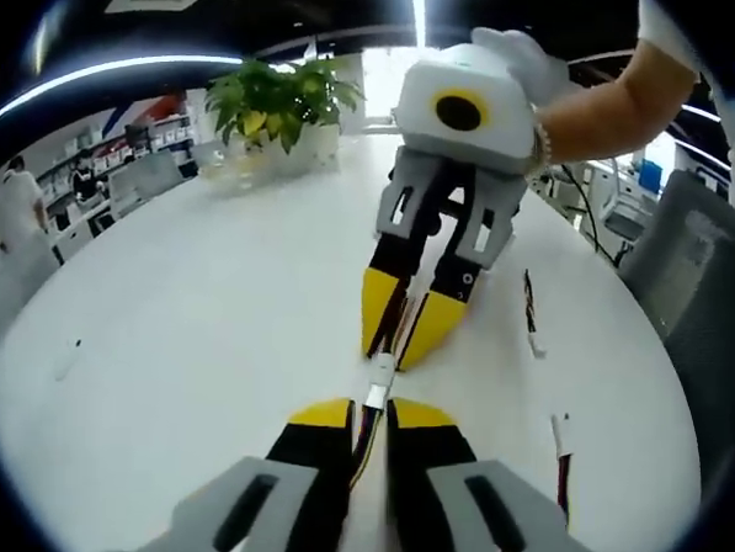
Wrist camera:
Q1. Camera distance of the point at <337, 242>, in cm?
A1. 27.7

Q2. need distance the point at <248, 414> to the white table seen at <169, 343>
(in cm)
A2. 10.4

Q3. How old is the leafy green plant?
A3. The photo can't show how old the plant is.

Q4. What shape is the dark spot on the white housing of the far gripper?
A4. Round, slightly oval.

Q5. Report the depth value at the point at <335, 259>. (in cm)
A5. 24.7

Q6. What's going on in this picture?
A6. Two yellow-tipped grippers, one of them guided by a person's hand, are bringing a small white connector with thin wires together above a white table in an office-like room.

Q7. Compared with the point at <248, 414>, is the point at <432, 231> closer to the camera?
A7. no

